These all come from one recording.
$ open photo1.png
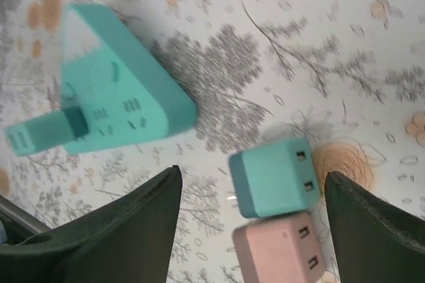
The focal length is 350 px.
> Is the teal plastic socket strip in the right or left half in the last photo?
left
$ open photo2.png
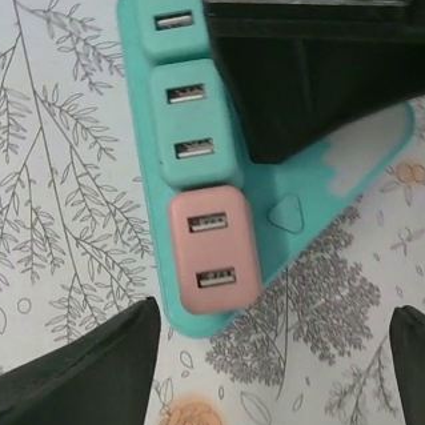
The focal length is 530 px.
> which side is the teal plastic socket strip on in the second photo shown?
right
